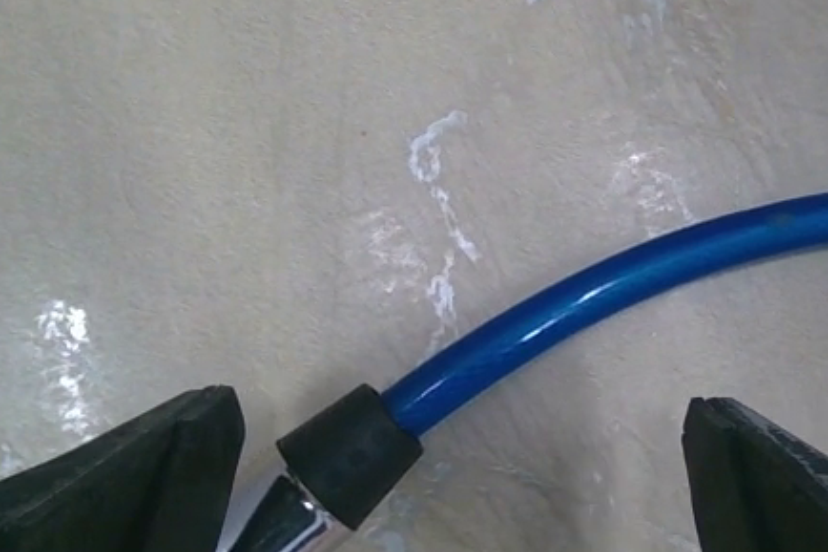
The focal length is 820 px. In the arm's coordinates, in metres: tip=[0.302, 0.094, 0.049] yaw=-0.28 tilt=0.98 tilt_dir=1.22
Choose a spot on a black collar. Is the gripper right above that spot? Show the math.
Black collar: at (348, 453)
Spot straight below the gripper: (451, 411)
Gap right in the picture ≈ -0.021 m
Gap up in the picture ≈ -0.008 m
Picture right, in the arm's axes = (cos(yaw), sin(yaw)) = (cos(-0.28), sin(-0.28)) = (0.961, -0.276)
Picture up, in the arm's axes = (-sin(yaw), cos(yaw)) = (0.276, 0.961)
Move = gap right × picture right + gap up × picture up = -0.021 × (0.961, -0.276) + (-0.008) × (0.276, 0.961) = (-0.022, -0.002) m
New position = tip + move = (0.302, 0.094) + (-0.022, -0.002) = (0.280, 0.092) m
Length of the move = √((-0.022)² + (-0.002)²) = 0.022 m
Lined up (within 0.02 m)? 0.022 ≥ 0.02, so no
